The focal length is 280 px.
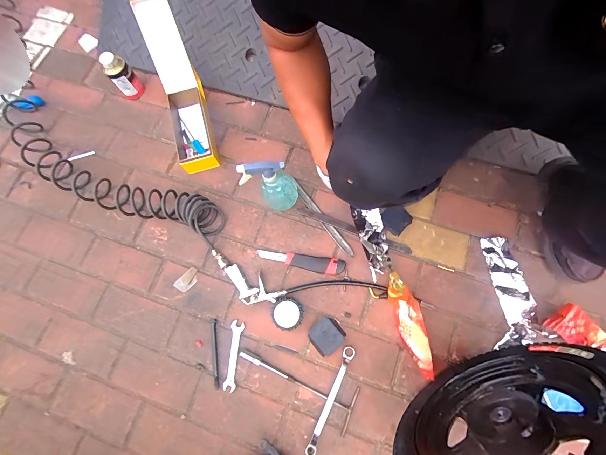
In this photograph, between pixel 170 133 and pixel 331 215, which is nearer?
pixel 331 215

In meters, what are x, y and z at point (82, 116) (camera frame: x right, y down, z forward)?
(-0.645, -0.326, 0.811)

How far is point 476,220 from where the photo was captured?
676 mm

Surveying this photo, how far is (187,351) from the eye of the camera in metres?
0.636

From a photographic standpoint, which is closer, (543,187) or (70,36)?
(543,187)

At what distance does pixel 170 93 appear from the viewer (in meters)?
0.729

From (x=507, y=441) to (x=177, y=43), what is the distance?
104.4cm

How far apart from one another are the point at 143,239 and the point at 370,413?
2.198 feet

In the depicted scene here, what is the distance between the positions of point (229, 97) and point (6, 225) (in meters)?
0.686

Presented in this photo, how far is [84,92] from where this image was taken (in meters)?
0.840

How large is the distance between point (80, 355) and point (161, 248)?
302 millimetres

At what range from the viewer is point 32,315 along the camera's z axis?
0.671 m

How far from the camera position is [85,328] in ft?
2.173

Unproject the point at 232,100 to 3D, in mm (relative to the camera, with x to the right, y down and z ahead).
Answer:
(-204, -369, 803)

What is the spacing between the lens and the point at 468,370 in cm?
54.4

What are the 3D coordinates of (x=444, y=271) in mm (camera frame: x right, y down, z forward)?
(331, 104, 649)

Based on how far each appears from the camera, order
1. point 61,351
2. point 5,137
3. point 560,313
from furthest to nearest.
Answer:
point 5,137 → point 61,351 → point 560,313

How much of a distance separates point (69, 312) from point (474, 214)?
1006 mm

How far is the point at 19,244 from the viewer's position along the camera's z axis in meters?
0.734

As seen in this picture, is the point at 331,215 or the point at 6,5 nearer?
the point at 331,215

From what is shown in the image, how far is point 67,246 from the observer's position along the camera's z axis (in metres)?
0.705

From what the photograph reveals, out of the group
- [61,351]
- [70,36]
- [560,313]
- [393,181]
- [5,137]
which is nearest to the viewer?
[393,181]

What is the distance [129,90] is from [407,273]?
0.891 meters
